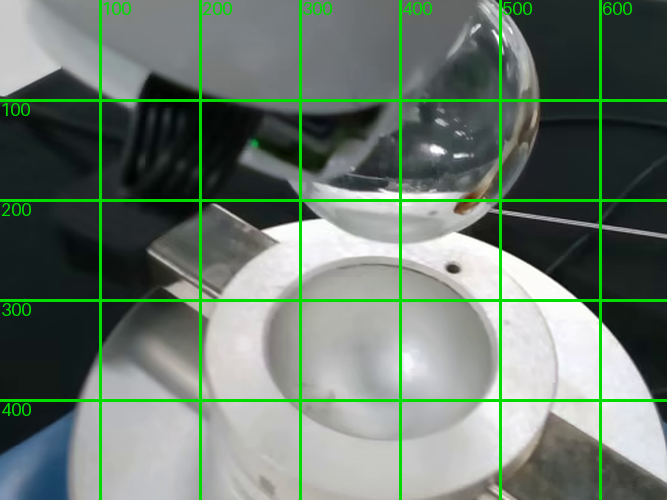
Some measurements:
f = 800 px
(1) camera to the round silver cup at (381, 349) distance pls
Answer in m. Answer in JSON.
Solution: {"result_m": 0.200}
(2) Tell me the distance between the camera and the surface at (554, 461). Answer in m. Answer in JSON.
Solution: {"result_m": 0.165}
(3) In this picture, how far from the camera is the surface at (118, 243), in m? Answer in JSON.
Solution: {"result_m": 0.202}
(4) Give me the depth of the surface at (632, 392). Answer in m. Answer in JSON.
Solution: {"result_m": 0.204}
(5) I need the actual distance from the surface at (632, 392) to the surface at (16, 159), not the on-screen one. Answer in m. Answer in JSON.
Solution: {"result_m": 0.320}
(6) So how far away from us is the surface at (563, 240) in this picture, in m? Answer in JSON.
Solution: {"result_m": 0.382}
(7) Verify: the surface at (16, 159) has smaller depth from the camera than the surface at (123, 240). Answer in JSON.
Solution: {"result": false}
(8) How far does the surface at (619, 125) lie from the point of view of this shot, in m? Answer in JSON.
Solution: {"result_m": 0.454}
